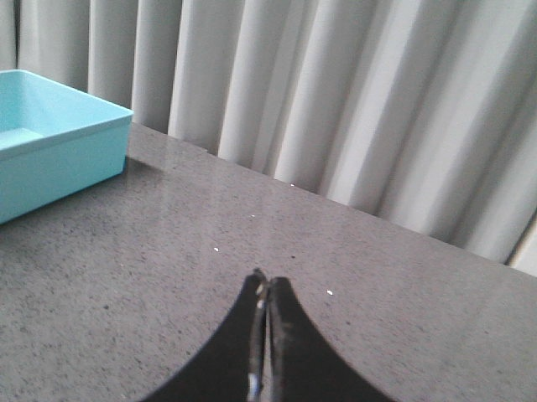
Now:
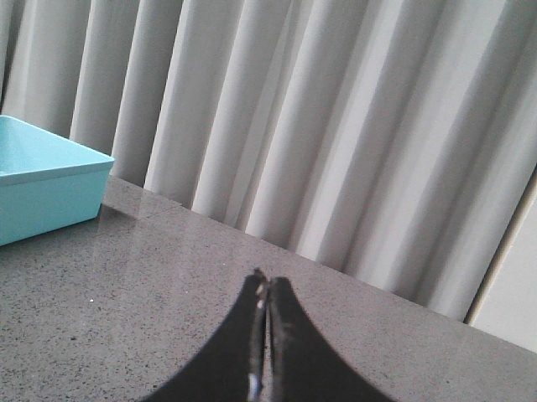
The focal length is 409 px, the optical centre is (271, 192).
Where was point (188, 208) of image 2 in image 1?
[214, 154]
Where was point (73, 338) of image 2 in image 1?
[106, 307]
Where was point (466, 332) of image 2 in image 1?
[508, 276]
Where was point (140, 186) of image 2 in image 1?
[164, 133]
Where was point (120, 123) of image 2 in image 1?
[136, 67]
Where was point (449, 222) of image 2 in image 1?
[495, 160]
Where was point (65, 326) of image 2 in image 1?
[97, 294]
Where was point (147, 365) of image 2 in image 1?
[180, 331]
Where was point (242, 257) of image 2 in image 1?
[272, 206]
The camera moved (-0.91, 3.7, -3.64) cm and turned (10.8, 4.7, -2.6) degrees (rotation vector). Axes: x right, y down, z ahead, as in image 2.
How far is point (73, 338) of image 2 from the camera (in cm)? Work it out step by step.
Match in image 1: (106, 307)
Lens distortion: small
Without the rotation = (106, 307) rotated by (-10.8, -4.7, 2.6) degrees = (43, 393)
Parallax in y = 393 − 338 = 55 px
Pixels from centre = 393 − 192 = 201 px
Depth = (focal length × move down − pixels from centre × move ahead) ÷ parallax = (409 × 3.7 − 201 × (-3.64)) ÷ 55 = (1513.3 − (-731.64)) ÷ 55 = 2244.94 ÷ 55 = 40.8 cm
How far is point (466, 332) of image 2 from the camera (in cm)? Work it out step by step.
Match in image 1: (508, 276)
Lens distortion: small
Without the rotation = (508, 276) rotated by (-10.8, -4.7, 2.6) degrees = (472, 365)
Parallax in y = 365 − 332 = 33 px
Pixels from centre = 365 − 192 = 173 px
Depth = (focal length × move down − pixels from centre × move ahead) ÷ parallax = (409 × 3.7 − 173 × (-3.64)) ÷ 33 = (1513.3 − (-629.72)) ÷ 33 = 2143.02 ÷ 33 = 64.9 cm
